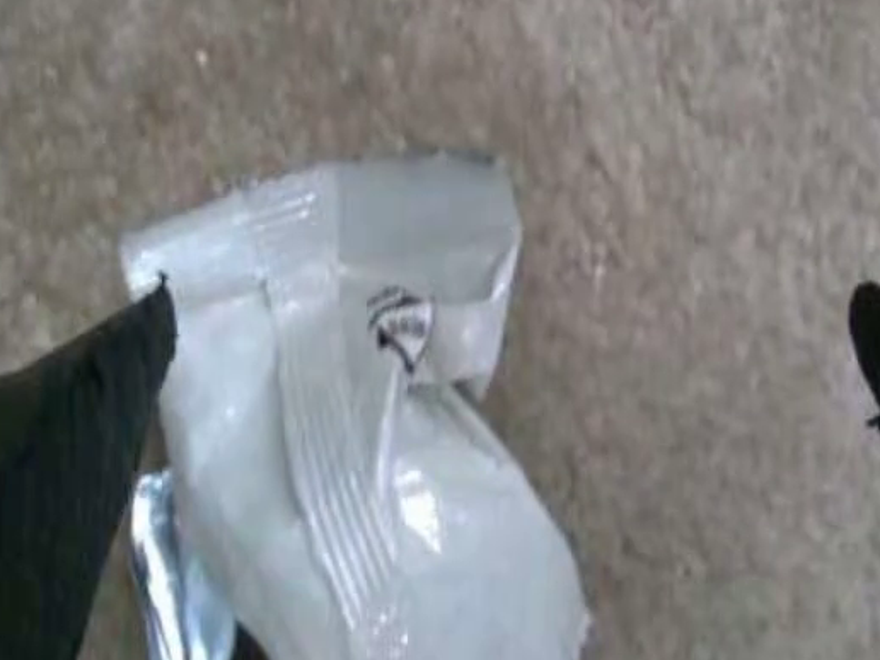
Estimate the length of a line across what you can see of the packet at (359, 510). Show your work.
Real size ≈ 5.1 cm
Edges: (194, 548), (520, 474)
Size in pixels = √((520 − 194)² + (548 − 474)²) = 334 px
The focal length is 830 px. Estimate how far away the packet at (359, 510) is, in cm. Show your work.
Depth = focal length × real size ÷ size in pixels = 830 × 5.1 ÷ 334 = 12.7 cm
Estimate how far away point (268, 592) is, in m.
0.12
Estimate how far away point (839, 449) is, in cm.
16.0
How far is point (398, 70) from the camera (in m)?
0.17
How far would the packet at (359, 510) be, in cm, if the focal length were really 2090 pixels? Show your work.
Depth = focal length × real size ÷ size in pixels = 2090 × 5.1 ÷ 334 = 31.9 cm
